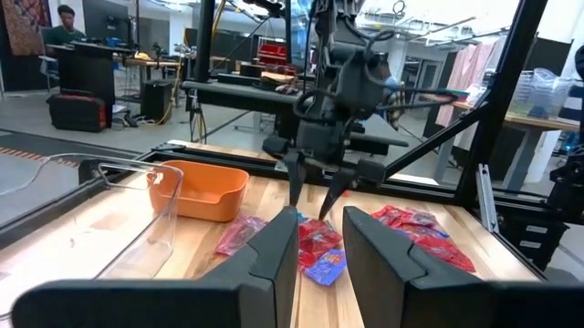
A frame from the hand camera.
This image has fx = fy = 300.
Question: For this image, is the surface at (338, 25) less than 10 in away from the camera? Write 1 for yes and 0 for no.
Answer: 0

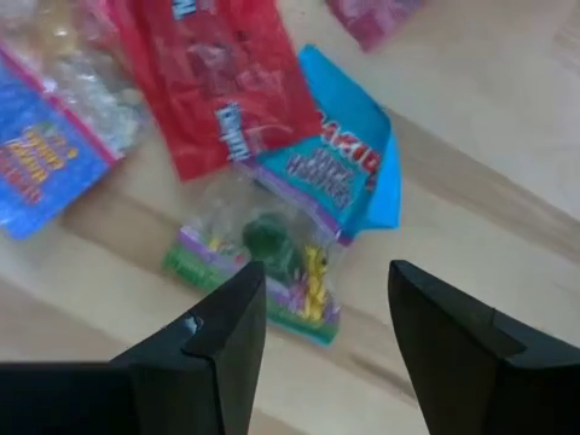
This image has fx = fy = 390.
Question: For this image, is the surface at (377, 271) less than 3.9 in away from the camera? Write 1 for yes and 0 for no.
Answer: 0

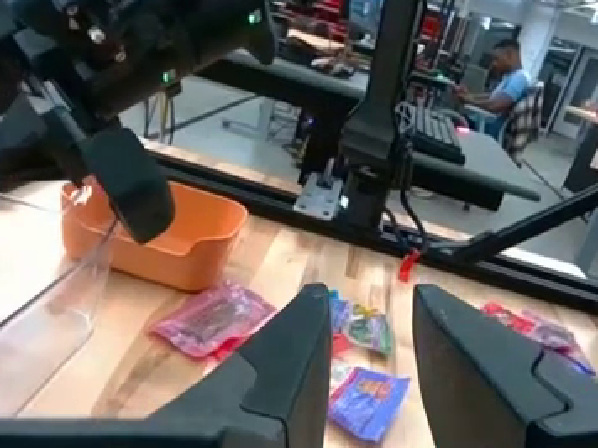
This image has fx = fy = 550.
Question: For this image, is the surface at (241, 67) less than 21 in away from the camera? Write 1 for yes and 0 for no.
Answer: 0

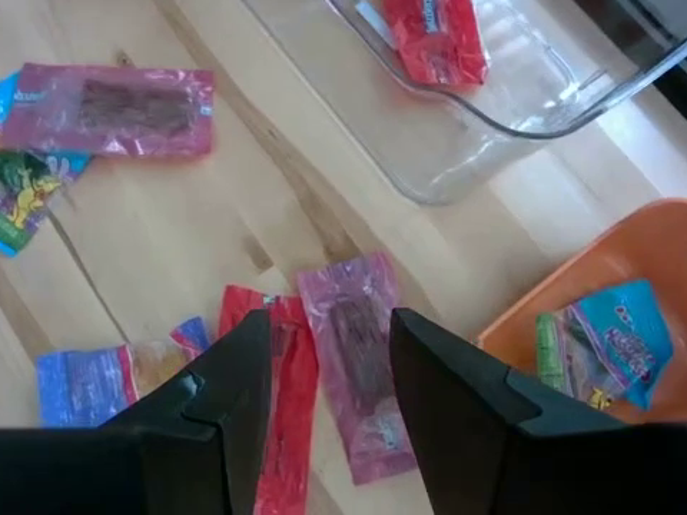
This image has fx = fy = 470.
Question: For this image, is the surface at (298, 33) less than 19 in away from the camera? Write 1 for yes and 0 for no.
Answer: 1

